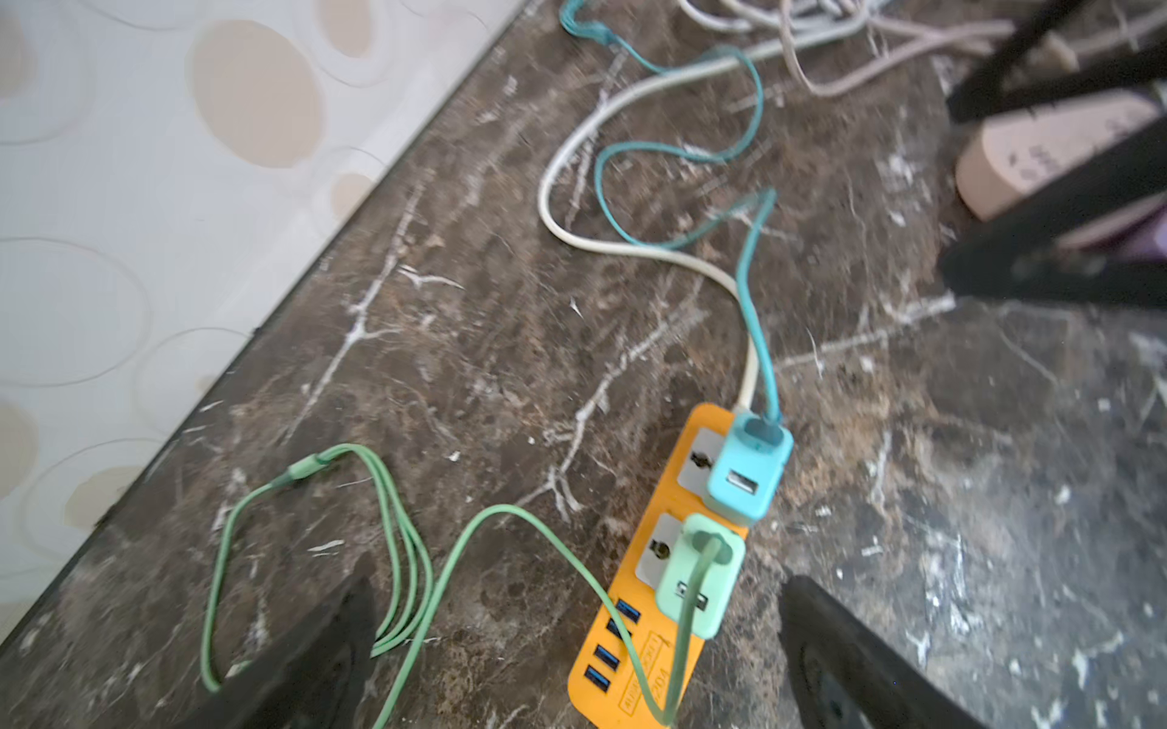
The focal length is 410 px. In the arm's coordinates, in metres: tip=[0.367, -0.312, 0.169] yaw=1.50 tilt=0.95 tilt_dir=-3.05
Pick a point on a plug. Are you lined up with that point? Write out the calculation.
Plug: pixel (760, 444)
Where the gripper would land if it went straight down: (630, 593)
Error right in the image ~ 0.063 m
Error up in the image ~ 0.053 m
Image right, in the arm's axes = (cos(yaw), sin(yaw)) = (cos(1.50), sin(1.50)) = (0.071, 0.997)
Image up, in the arm's axes = (-sin(yaw), cos(yaw)) = (-0.997, 0.071)
Move = error right * image right + error up * image up = 0.063 * (0.071, 0.997) + 0.053 * (-0.997, 0.071) = (-0.048, 0.067) m
Target = tip + move = (0.367, -0.312) + (-0.048, 0.067) = (0.319, -0.245) m
Distance to move = sqrt((-0.048)**2 + 0.067**2) = 0.082 m
Lined up (within 0.02 m)? 0.082 >= 0.02, so no
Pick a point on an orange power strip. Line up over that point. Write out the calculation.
Orange power strip: pixel (605, 692)
Where the gripper would land if it went straight down: (630, 593)
Error right in the image ~ -0.014 m
Error up in the image ~ -0.039 m
Image right, in the arm's axes = (cos(yaw), sin(yaw)) = (cos(1.50), sin(1.50)) = (0.071, 0.997)
Image up, in the arm's axes = (-sin(yaw), cos(yaw)) = (-0.997, 0.071)
Move = error right * image right + error up * image up = -0.014 * (0.071, 0.997) + (-0.039) * (-0.997, 0.071) = (0.038, -0.017) m
Target = tip + move = (0.367, -0.312) + (0.038, -0.017) = (0.405, -0.329) m
Distance to move = sqrt(0.038**2 + (-0.017)**2) = 0.042 m
Lined up before the move (within 0.02 m)? 0.042 >= 0.02, so no
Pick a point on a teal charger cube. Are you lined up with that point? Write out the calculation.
Teal charger cube: pixel (719, 583)
Where the gripper would land if it went straight down: (630, 593)
Error right in the image ~ 0.040 m
Error up in the image ~ 0.003 m
Image right, in the arm's axes = (cos(yaw), sin(yaw)) = (cos(1.50), sin(1.50)) = (0.071, 0.997)
Image up, in the arm's axes = (-sin(yaw), cos(yaw)) = (-0.997, 0.071)
Move = error right * image right + error up * image up = 0.040 * (0.071, 0.997) + 0.003 * (-0.997, 0.071) = (0.000, 0.040) m
Target = tip + move = (0.367, -0.312) + (0.000, 0.040) = (0.367, -0.272) m
Distance to move = sqrt(0.000**2 + 0.040**2) = 0.040 m
Lined up (within 0.02 m)? 0.040 >= 0.02, so no
